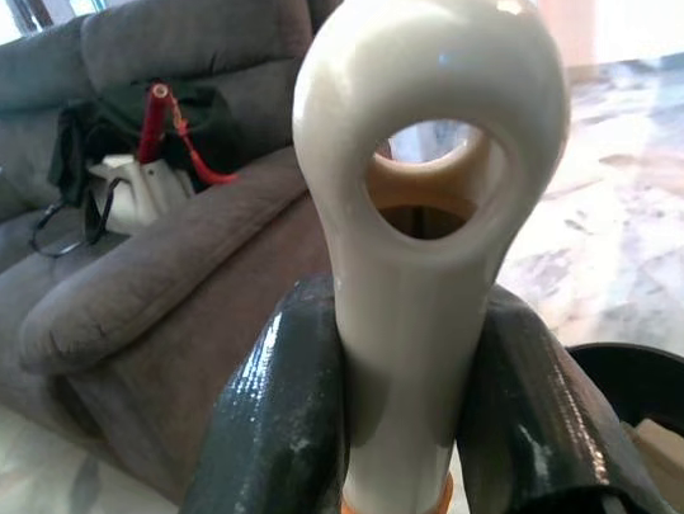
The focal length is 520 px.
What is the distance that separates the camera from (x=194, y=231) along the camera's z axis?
90.6cm

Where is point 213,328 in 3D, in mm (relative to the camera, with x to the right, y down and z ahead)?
(-224, 124, 916)

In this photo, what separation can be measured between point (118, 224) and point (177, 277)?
451mm

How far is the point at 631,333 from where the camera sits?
115.1 cm

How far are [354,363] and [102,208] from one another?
126.0 cm

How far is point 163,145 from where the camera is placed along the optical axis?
1055 millimetres

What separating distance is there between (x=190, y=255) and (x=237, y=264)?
0.09 metres

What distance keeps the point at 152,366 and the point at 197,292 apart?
0.14 metres

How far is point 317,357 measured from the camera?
0.07 metres

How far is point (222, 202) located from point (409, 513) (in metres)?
0.91

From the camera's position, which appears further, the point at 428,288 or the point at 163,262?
the point at 163,262

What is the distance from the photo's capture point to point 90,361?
816mm

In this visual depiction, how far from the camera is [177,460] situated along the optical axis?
90.7 cm

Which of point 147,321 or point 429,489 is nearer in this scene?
point 429,489

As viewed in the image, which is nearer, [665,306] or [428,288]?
[428,288]

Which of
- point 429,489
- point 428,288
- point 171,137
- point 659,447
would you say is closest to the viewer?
point 428,288

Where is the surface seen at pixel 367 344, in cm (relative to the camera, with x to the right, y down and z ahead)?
(0.3, 1.2, 6.8)

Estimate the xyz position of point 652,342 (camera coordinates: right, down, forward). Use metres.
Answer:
(0.684, 0.187, 1.112)

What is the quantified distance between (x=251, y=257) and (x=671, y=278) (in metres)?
1.04

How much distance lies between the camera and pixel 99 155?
1.20 meters

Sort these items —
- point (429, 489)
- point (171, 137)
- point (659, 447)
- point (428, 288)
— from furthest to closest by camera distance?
point (171, 137) > point (659, 447) > point (429, 489) > point (428, 288)

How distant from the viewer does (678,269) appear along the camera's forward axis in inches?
50.70

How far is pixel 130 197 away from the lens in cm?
113.4
